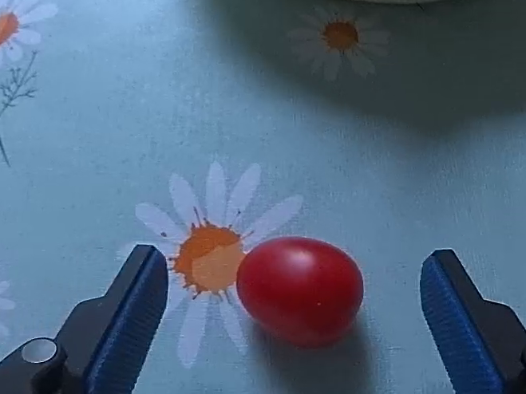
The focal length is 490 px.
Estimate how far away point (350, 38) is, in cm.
19.7
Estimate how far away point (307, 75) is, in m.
0.187
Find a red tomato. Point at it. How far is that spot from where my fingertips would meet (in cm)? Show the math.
Where the fingertips would meet: pixel (295, 257), depth ~ 13.1 cm
Red tomato: pixel (299, 293), depth ~ 12.1 cm
Forward = object depth - fingertip depth = 12.1 - 13.1 = -1.0 cm
Right of the fingertips ~ 0.1 cm
Down from the fingertips ~ 0.7 cm
Total distance = sqrt(forward**2 + right**2 + down**2) = sqrt((-1.0)**2 + 0.1**2 + 0.7**2) = 1.2 cm
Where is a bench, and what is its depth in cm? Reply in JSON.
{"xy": [59, 137], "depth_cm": 17.3}
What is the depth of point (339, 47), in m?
0.195
